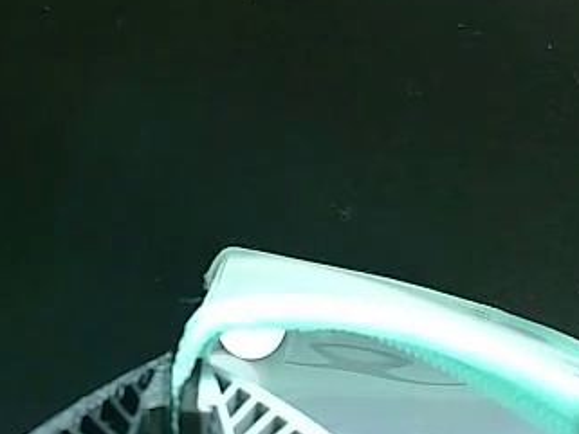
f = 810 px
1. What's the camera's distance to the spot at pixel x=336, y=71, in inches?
~13.1 inches
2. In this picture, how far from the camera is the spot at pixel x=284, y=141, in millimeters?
~320 millimeters
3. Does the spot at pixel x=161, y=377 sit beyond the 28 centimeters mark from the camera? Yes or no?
No
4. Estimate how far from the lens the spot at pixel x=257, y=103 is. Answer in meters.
~0.323 meters
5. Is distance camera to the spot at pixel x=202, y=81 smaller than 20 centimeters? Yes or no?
No
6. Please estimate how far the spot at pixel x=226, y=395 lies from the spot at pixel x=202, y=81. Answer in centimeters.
~20.8 centimeters
